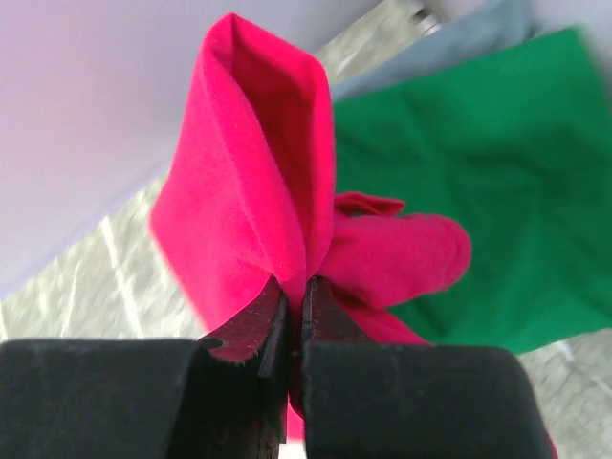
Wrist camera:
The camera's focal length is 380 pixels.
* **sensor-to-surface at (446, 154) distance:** 0.236 m.
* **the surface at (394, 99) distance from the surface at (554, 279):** 0.152 m.
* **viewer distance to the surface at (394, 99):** 0.246 m.
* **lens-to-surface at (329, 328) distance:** 0.084 m.
